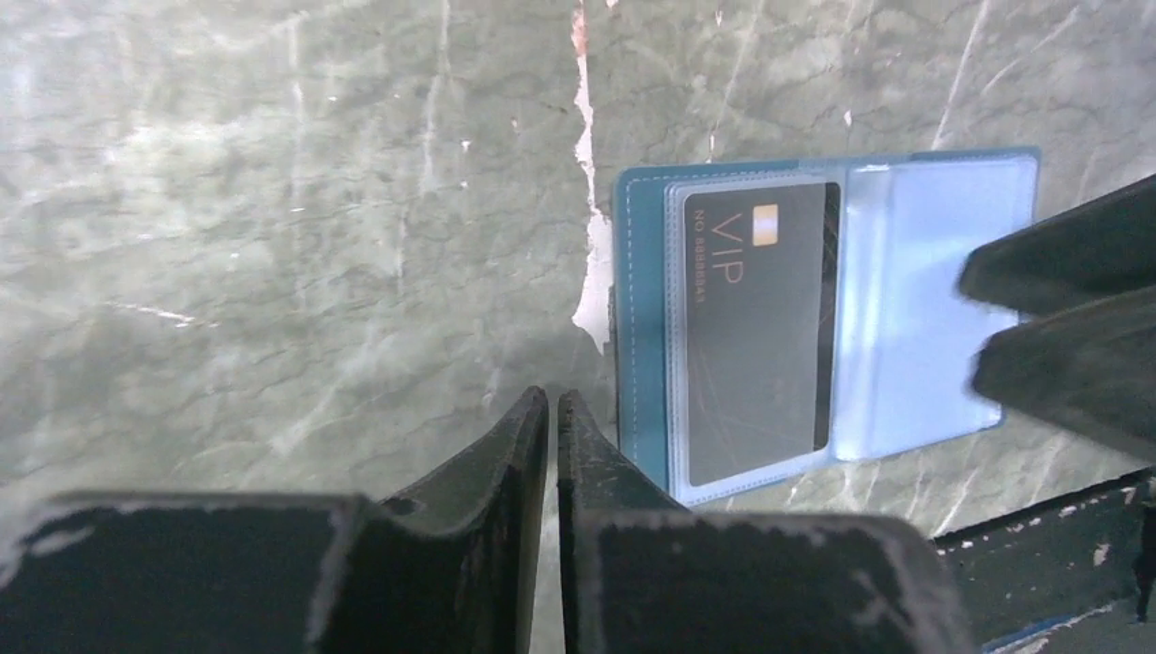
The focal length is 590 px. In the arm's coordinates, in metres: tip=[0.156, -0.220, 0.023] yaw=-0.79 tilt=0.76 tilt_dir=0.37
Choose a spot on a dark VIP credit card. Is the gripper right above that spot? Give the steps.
Dark VIP credit card: at (758, 327)
Spot straight below the gripper: (534, 382)
Gap right in the image ~ 0.065 m
Gap up in the image ~ 0.014 m
Image right, in the arm's axes = (cos(yaw), sin(yaw)) = (cos(-0.79), sin(-0.79)) = (0.704, -0.710)
Image up, in the arm's axes = (-sin(yaw), cos(yaw)) = (0.710, 0.704)
Move = gap right * image right + gap up * image up = 0.065 * (0.704, -0.710) + 0.014 * (0.710, 0.704) = (0.056, -0.036) m
Goal = tip + move = (0.156, -0.220) + (0.056, -0.036) = (0.212, -0.256) m
Length of the move = sqrt(0.056**2 + (-0.036)**2) = 0.067 m
Lined up (within 0.02 m)? 0.067 >= 0.02, so no
